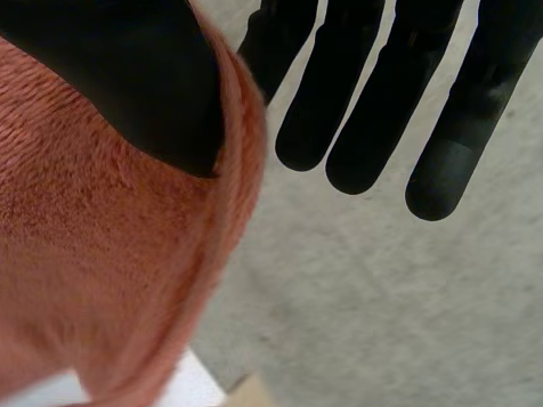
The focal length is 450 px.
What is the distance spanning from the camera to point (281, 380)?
2.294ft

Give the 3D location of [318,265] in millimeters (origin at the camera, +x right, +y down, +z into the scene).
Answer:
(72, 93, 675)

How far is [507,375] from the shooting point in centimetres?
62.5

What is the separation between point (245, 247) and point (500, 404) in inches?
17.25

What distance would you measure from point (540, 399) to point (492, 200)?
295 millimetres

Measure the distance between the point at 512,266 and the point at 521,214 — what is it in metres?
0.07

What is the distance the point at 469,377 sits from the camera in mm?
636

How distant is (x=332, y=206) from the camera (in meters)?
0.67

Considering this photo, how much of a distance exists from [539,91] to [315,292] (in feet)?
1.39

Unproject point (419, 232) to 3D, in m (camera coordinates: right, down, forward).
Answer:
(0.214, 0.041, 0.640)

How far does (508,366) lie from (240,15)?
0.65 metres

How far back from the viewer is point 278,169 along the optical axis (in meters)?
0.68

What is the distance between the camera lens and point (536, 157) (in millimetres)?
600

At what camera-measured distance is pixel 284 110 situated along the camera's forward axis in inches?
26.40

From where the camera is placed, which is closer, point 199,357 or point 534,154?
point 534,154

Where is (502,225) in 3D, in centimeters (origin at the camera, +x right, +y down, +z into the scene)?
(32.6, 3.1, 61.5)

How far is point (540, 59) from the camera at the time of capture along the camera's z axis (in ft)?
1.94

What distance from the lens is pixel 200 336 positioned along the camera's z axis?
0.72m

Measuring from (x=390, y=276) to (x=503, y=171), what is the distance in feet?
0.71
